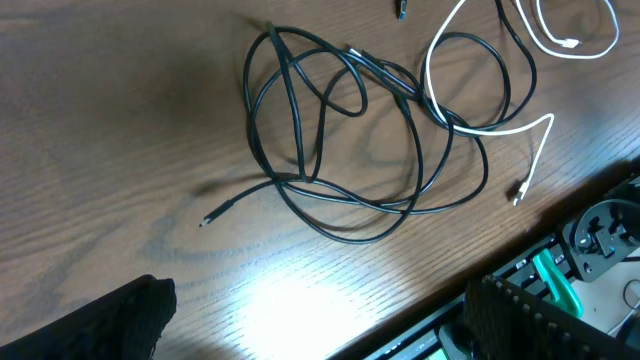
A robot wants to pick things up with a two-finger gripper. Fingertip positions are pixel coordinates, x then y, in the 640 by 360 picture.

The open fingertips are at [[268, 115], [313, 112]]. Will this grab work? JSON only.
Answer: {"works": true}

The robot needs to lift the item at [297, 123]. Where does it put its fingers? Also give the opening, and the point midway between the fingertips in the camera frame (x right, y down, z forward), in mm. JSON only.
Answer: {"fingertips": [[277, 122], [306, 119]], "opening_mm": 27, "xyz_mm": [-28, -56, 305]}

